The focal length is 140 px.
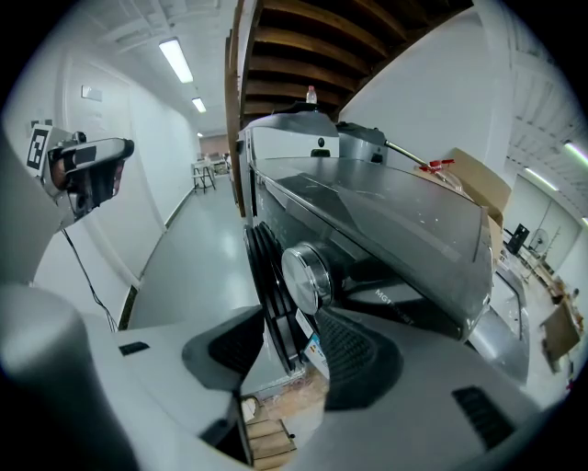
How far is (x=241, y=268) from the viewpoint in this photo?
1.139 m

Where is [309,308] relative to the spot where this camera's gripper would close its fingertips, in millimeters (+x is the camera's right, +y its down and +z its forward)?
(19, 8, 7)

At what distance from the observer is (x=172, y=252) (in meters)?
1.241

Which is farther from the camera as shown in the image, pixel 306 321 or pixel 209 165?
pixel 209 165

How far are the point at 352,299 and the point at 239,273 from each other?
1.145 m

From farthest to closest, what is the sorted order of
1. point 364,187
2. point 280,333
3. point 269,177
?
point 280,333 > point 269,177 > point 364,187

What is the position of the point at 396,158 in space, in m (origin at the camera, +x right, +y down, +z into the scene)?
(0.936, -0.735, 1.009)

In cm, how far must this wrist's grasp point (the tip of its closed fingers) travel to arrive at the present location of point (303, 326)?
10.4

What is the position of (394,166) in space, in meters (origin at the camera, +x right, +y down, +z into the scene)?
(0.932, -0.667, 1.051)

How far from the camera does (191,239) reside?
1.442 m

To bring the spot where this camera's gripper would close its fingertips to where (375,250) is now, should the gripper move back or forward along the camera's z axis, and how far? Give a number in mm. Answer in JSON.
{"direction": "back", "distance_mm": 37}

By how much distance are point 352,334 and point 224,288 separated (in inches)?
44.12

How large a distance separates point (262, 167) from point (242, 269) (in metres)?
1.057

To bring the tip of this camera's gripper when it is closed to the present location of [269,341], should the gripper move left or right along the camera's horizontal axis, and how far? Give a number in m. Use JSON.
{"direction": "left", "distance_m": 0.043}

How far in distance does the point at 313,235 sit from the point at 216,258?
53.06 inches

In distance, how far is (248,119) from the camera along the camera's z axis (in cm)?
124.8

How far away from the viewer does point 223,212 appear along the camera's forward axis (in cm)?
200.9

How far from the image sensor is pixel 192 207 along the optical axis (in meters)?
2.224

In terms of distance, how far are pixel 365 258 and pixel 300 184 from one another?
0.385 feet

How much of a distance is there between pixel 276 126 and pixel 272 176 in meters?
0.612

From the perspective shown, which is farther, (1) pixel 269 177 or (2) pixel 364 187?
(1) pixel 269 177

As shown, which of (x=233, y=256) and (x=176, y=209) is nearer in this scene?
(x=233, y=256)

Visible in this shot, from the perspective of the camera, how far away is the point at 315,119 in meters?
0.588

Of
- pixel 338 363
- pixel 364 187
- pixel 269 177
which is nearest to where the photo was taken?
pixel 338 363

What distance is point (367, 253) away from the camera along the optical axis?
7.4 cm

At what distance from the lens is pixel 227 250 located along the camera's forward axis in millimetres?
1313

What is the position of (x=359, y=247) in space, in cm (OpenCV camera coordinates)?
(3.9, 0.6, 7.8)
